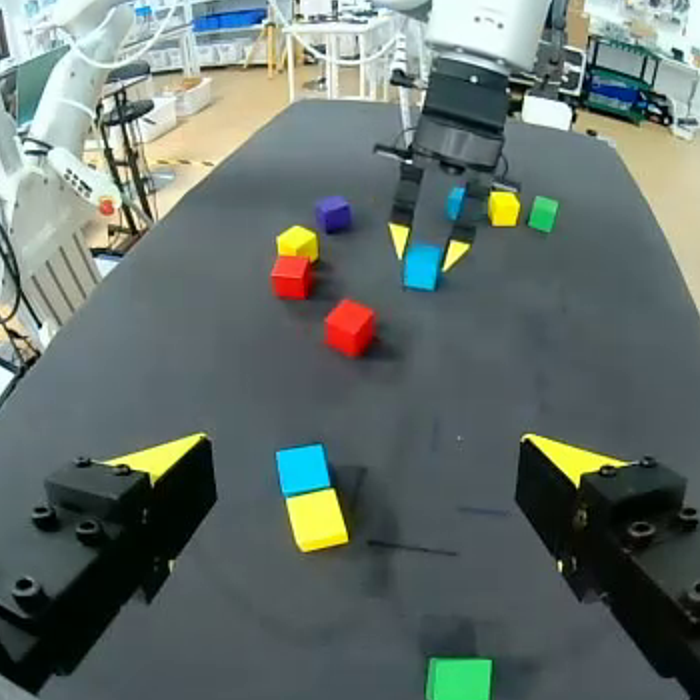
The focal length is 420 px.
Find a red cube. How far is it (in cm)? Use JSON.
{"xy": [353, 323], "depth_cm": 33.6}
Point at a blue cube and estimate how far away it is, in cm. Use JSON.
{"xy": [303, 467], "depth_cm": 24.4}
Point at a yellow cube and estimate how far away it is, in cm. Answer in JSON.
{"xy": [317, 519], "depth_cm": 22.0}
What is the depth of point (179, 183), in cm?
201.2
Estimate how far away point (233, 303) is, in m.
0.391
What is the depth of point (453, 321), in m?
0.381
